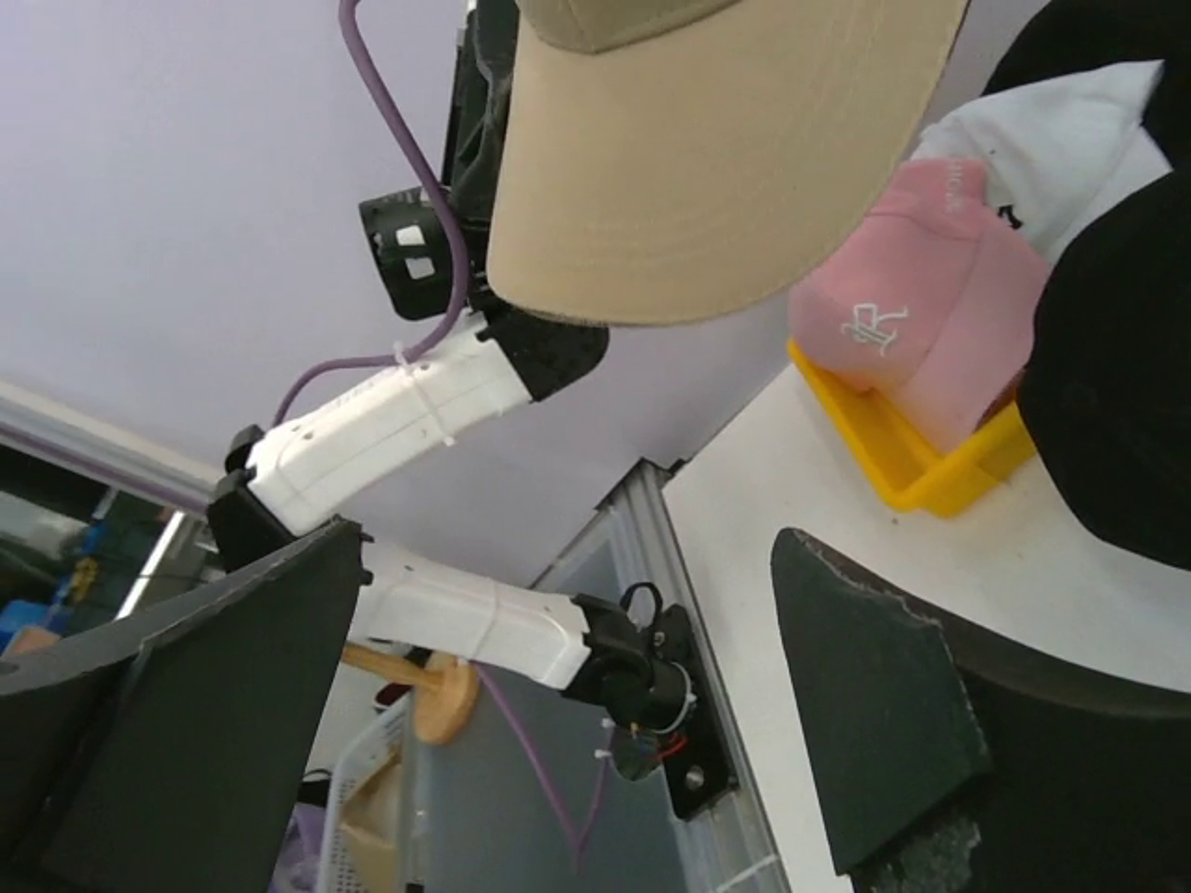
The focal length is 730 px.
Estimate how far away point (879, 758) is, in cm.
9.3
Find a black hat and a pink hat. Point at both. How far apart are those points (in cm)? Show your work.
Black hat: at (1106, 382), depth: about 26.5 cm
Pink hat: at (916, 311), depth: about 53.0 cm
Offset across the image: about 9.2 cm
Depth offset = 53.0 - 26.5 = 26.5 cm
Distance = sqrt(offset across the image^2 + depth offset^2) = sqrt(9.2^2 + 26.5^2) = 28.1 cm
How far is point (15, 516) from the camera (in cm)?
262.5
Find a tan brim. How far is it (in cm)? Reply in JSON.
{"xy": [689, 168], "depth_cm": 18.8}
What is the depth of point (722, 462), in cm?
80.7
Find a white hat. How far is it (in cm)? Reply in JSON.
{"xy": [1065, 147], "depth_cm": 49.4}
